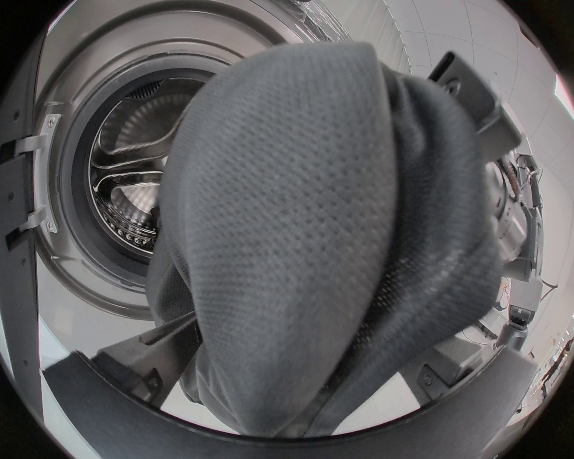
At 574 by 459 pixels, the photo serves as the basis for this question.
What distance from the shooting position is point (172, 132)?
0.969ft

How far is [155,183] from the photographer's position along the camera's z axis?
0.337 meters

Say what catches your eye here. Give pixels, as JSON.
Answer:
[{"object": "drum", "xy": [120, 198]}]

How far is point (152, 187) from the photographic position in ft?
1.118
